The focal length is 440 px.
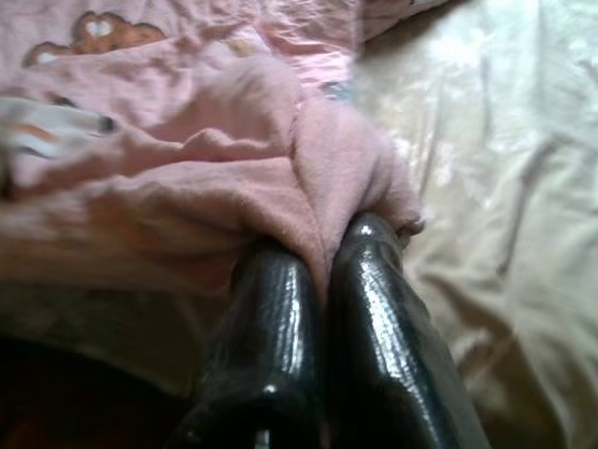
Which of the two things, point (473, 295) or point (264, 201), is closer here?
point (264, 201)

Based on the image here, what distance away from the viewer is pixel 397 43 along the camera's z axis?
71.2 cm

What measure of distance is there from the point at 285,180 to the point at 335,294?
0.095ft

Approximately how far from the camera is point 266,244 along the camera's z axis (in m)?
0.071

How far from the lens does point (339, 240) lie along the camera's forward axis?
0.240ft

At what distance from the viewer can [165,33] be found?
567mm

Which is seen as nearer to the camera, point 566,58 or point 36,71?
point 36,71

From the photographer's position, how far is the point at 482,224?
18.13 inches

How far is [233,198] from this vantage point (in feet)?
0.271

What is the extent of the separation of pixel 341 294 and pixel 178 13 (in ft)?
2.108

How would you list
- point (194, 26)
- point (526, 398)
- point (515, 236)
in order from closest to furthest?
point (526, 398) < point (515, 236) < point (194, 26)

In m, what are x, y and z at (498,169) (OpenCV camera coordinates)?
(0.242, -0.067, 0.526)

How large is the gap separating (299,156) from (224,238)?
0.023 metres

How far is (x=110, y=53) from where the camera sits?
0.512m

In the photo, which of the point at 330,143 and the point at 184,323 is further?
the point at 184,323

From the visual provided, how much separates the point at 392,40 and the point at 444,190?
1.146ft

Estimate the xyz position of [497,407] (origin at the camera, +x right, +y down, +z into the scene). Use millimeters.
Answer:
(173, 160, 374)

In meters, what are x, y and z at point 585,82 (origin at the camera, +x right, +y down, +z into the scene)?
(0.458, -0.227, 0.695)

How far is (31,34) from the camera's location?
511mm

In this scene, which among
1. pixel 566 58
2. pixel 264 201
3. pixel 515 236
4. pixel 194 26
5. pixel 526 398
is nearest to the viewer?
pixel 264 201

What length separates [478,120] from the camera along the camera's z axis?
59.5 cm

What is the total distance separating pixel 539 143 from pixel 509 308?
28.5 centimetres

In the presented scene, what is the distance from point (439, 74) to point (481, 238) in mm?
327
